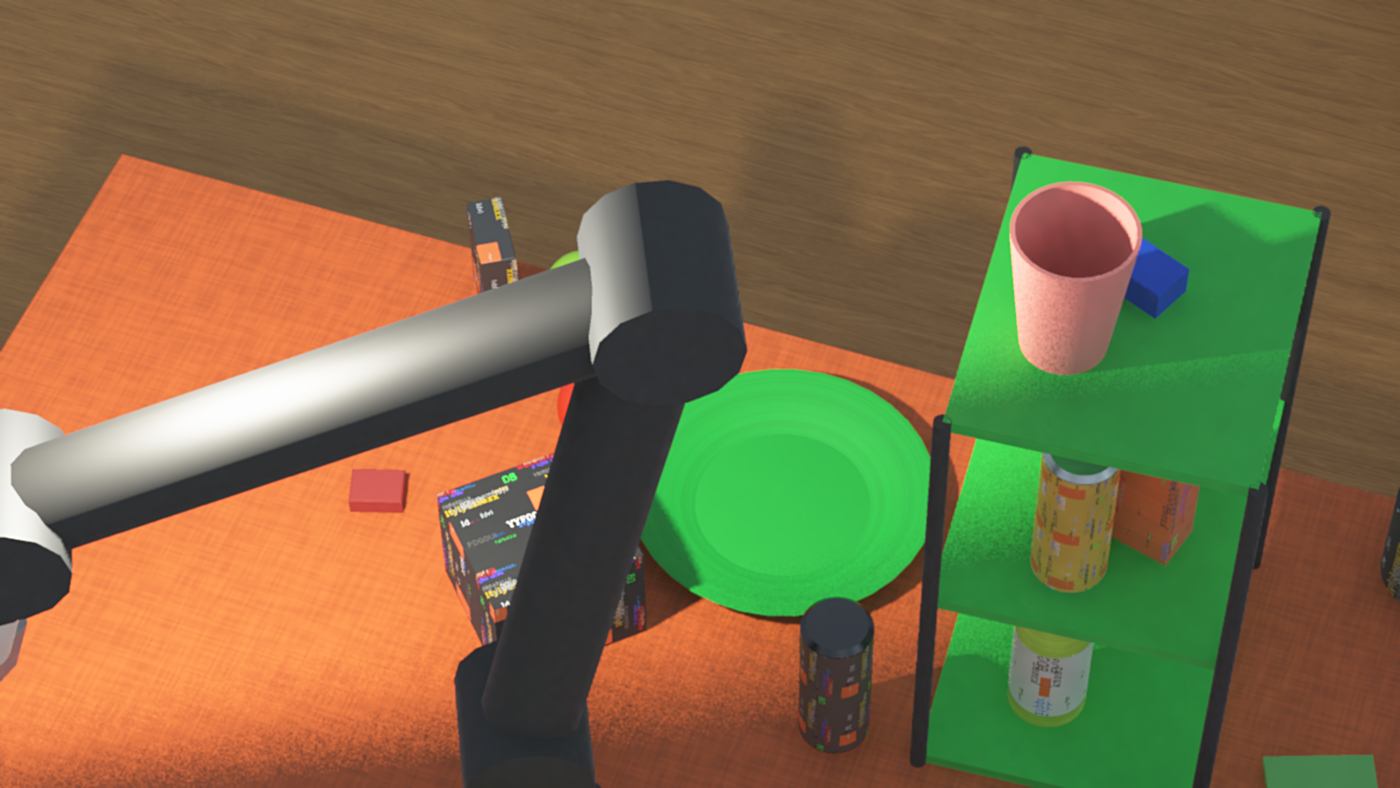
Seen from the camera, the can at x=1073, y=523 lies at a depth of 2.4 m.
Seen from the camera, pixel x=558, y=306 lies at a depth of 2.0 m.
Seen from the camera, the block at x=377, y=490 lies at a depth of 2.7 m.
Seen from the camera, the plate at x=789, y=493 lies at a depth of 2.7 m.
